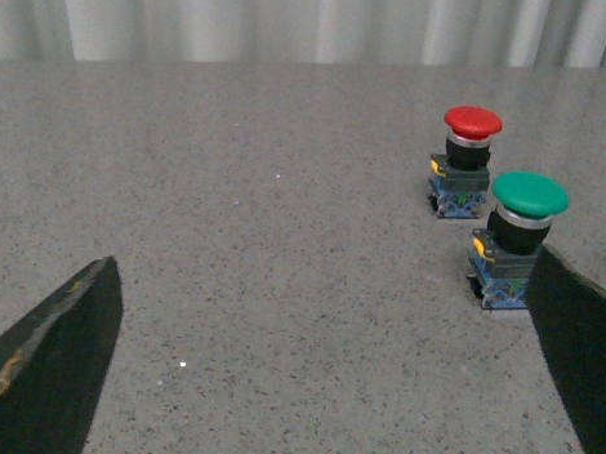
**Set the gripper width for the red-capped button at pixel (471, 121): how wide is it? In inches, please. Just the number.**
1.4

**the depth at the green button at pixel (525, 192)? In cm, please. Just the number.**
27.2

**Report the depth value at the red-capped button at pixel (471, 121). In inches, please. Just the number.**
13.6

